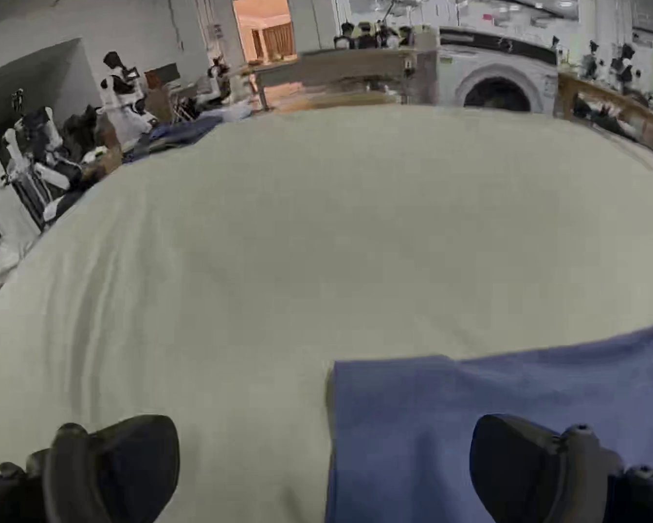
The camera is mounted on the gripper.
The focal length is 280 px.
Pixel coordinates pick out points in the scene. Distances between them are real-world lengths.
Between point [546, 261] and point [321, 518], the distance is two hundred fifty-five millimetres.
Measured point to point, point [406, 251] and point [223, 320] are one hundred fifty-five millimetres apart.
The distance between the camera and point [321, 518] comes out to ninety-three millimetres.
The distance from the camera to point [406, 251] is two hundred twenty-six millimetres.
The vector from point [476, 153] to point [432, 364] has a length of three hundred seventy-three millimetres.
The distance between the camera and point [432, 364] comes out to one hundred forty-four millimetres.
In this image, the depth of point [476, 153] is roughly three hundred eighty millimetres.
